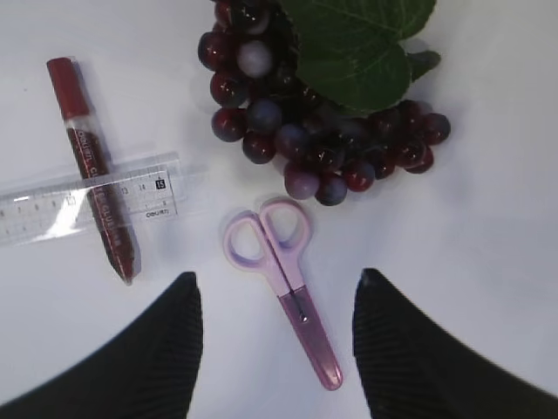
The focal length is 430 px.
Input: Can you tell how far the ruler at x=87, y=205 is from the camera in inches? Reply in plain English.
Output: About 9 in.
Input: dist the spot at x=77, y=17 to the red glue pen at x=93, y=167 in inches? Reply in plain English.
Output: 3 in or so.
Input: what depth is the pink scissors at x=282, y=275 at
Measure in inches. Reply in plain English.
Output: Its depth is about 10 in.
Input: what is distance of the spot at x=46, y=254 to the camera
Measure in inches. Reply in plain English.
Output: 10 in, roughly.
Input: Estimate depth: the red glue pen at x=93, y=167. Measure in inches. Reply in plain English.
Output: The camera is 9 in from the red glue pen at x=93, y=167.
